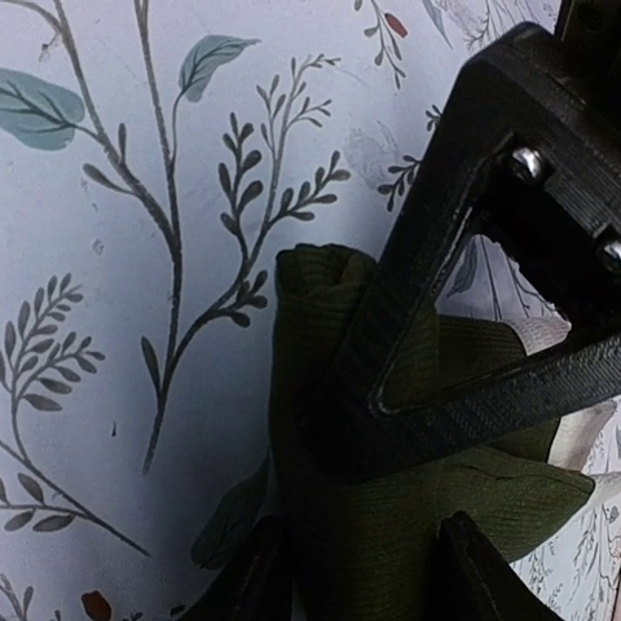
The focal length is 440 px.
> How far is the fingertip position from the ribbed olive cloth at (362, 537) (meters)?
0.017 m
